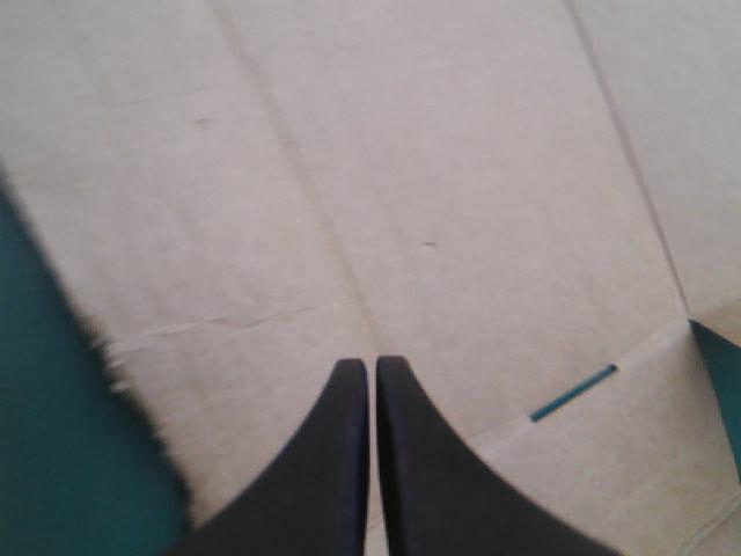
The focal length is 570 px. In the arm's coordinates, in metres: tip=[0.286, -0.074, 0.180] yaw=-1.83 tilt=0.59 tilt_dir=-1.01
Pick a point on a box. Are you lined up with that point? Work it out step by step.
Box: pixel (347, 173)
Where the gripper would land: (250, 349)
Offset right in the image: about 0.043 m
Offset up in the image: about 0.071 m
Image right, in the arm's axes = (cos(yaw), sin(yaw)) = (cos(-1.83), sin(-1.83)) = (-0.256, -0.967)
Image up, in the arm's axes = (-sin(yaw), cos(yaw)) = (0.967, -0.256)
Move = offset right * image right + offset up * image up = 0.043 * (-0.256, -0.967) + 0.071 * (0.967, -0.256) = (0.058, -0.060) m
Target = tip + move = (0.286, -0.074) + (0.058, -0.060) = (0.344, -0.134) m
Distance to move = sqrt(0.058^2 + (-0.060)^2) = 0.083 m
Lined up (within 0.02 m)? 0.083 >= 0.02, so no
